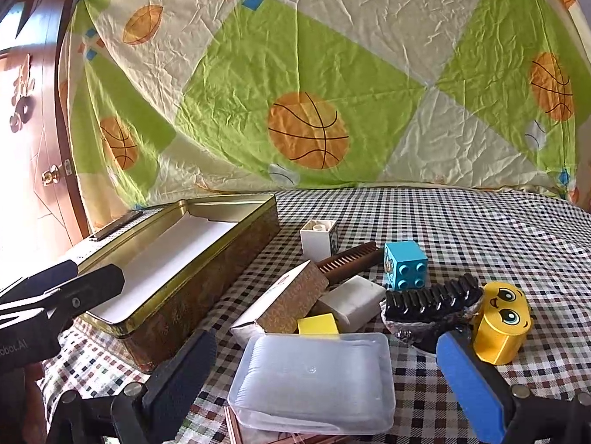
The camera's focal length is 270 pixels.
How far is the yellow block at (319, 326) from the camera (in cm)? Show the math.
Real span ≈ 2.5 cm
Edges: (298, 331), (336, 323)
Span in pixels = √((336 − 298)² + (331 − 323)²) = 39 px
Distance from the camera = focal length × real span / span in pixels = 270 × 2.5 / 39 = 17.3 cm
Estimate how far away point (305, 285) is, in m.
0.202
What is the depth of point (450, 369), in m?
0.091
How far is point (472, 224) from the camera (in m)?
0.357
